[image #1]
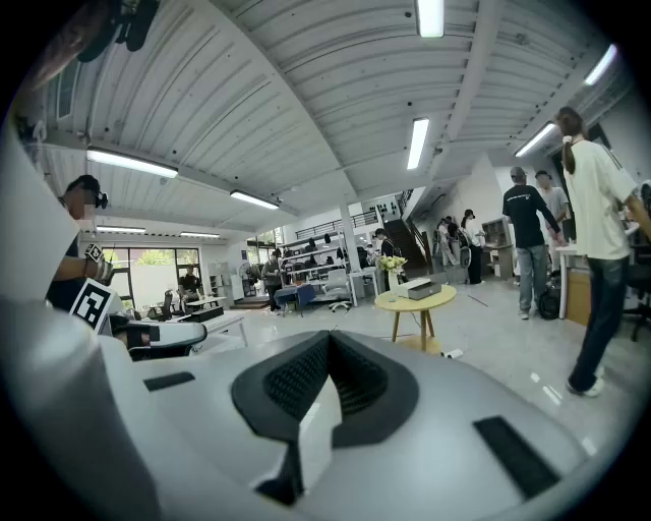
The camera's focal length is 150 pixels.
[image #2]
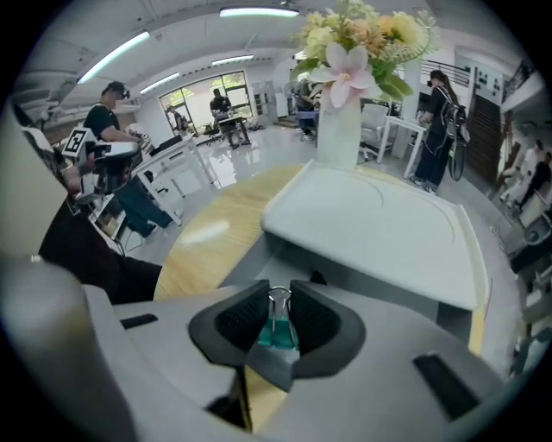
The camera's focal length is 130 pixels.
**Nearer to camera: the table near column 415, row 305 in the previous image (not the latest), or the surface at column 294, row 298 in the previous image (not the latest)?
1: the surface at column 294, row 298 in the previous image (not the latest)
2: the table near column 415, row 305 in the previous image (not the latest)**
2: the table near column 415, row 305 in the previous image (not the latest)

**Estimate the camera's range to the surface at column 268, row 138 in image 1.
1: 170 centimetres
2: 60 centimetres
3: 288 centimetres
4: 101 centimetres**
1: 170 centimetres

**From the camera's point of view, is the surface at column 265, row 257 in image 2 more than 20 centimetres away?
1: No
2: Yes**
1: No

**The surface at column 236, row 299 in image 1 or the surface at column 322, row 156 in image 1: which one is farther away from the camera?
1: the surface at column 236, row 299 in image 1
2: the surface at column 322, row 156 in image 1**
1: the surface at column 236, row 299 in image 1

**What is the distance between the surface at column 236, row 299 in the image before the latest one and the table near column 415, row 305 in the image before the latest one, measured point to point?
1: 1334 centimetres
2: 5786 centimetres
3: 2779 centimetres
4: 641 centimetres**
4: 641 centimetres

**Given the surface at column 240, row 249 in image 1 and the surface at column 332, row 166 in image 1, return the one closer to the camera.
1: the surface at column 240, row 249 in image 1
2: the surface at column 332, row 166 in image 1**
2: the surface at column 332, row 166 in image 1

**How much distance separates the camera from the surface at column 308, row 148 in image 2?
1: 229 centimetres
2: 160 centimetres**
1: 229 centimetres

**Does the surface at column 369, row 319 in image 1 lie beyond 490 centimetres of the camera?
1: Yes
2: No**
2: No

